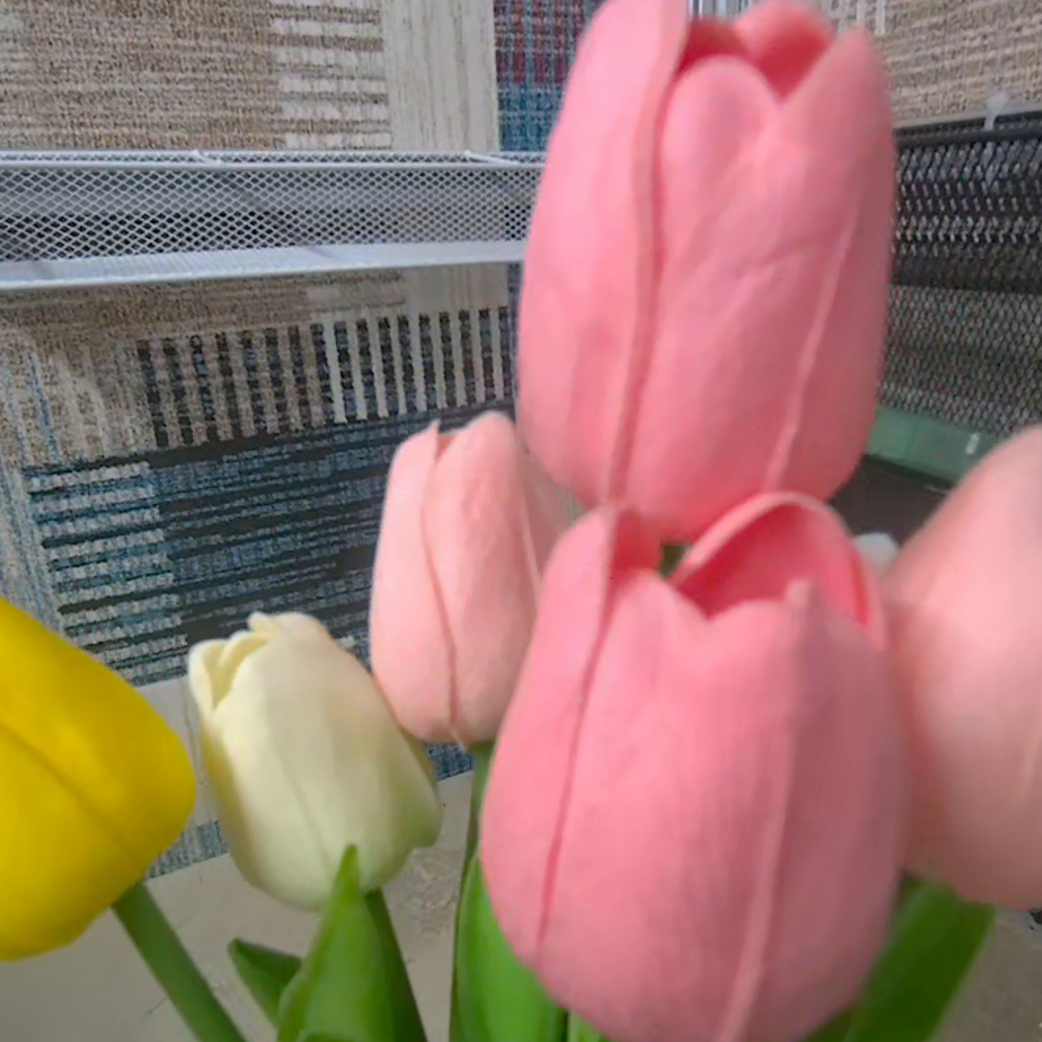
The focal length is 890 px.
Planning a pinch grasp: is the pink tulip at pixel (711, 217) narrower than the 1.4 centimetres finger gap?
No
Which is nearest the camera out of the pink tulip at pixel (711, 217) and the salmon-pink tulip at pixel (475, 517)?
The pink tulip
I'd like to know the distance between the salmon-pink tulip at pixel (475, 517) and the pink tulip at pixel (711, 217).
Approx. 5.4 centimetres
